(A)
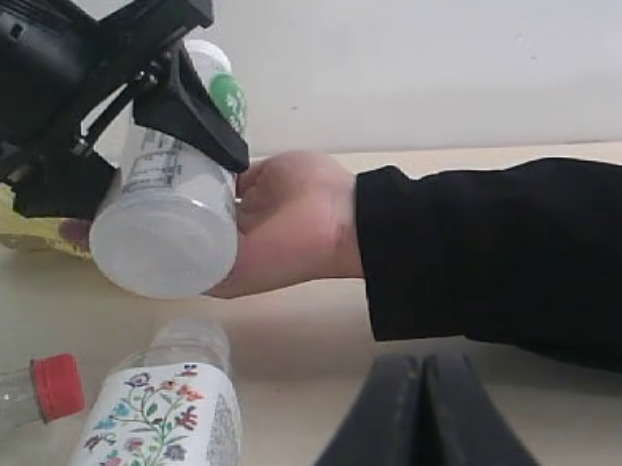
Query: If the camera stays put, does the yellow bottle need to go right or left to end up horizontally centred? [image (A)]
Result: Right
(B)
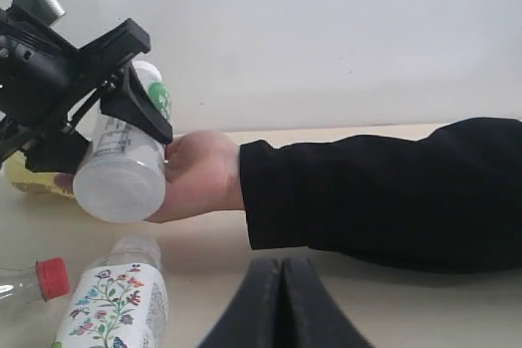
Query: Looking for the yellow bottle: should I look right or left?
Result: Left
